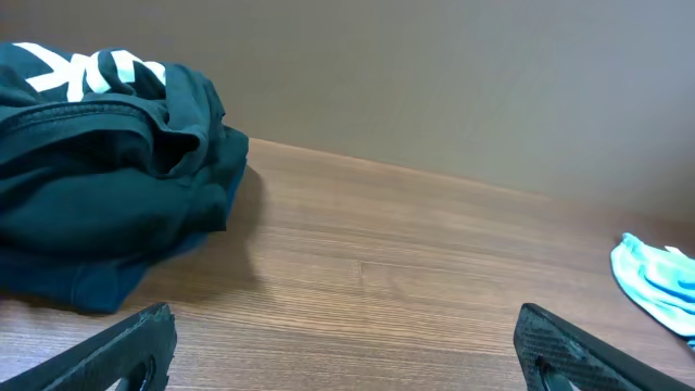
Input: Estimate the camera's range to the garment located at (124, 156). Roughly is fine.
Output: From the viewpoint of this photo, the garment located at (124, 156) is 277 mm away.
Input: Is the garment located at (124, 156) leftward or rightward of the gripper?
Output: From the hand's current position, the garment located at (124, 156) is to the left.
